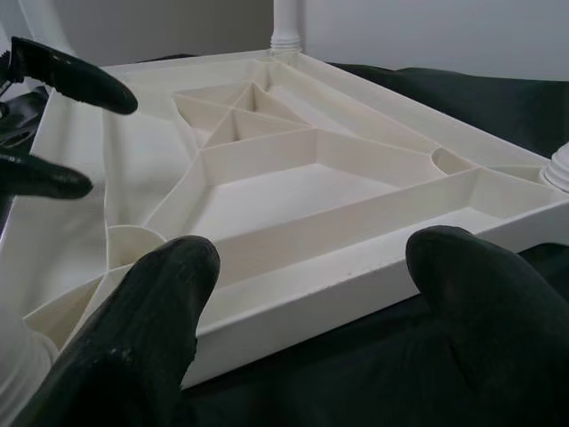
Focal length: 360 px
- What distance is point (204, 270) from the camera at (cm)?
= 9
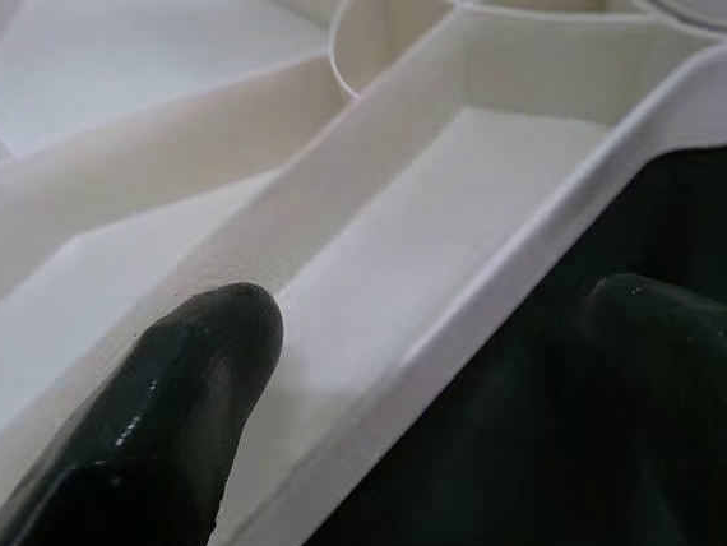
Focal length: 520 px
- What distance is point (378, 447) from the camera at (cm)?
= 10
